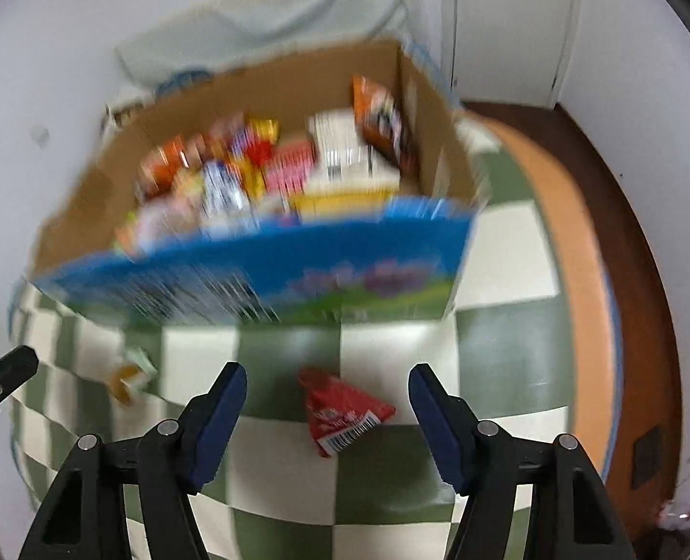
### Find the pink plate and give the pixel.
I don't see the pink plate anywhere in the frame.

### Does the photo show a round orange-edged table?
Yes.

